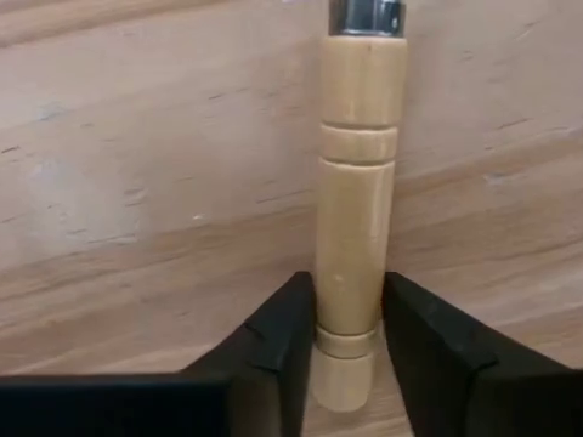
Find which of the point at (537, 330) and the point at (476, 47) lies farther from the camera. -> I'd go with the point at (537, 330).
What's the distance from my viewpoint to the point at (67, 125)? -> Roughly 108 millimeters from the viewpoint.
The point at (67, 125) from the point at (476, 47), distance? -> About 109 millimeters, straight-line.
How far does the point at (548, 24) sit from the point at (96, 226)? -> They're about 132 millimeters apart.
So how far away from us is the point at (548, 24) in this picture? -> 92 millimeters, roughly.
How far does the point at (96, 226) lie from the point of view of this shot? -> 116 millimeters.
Work out whether the point at (296, 69) or the point at (50, 265) is the more distant one. -> I think the point at (50, 265).
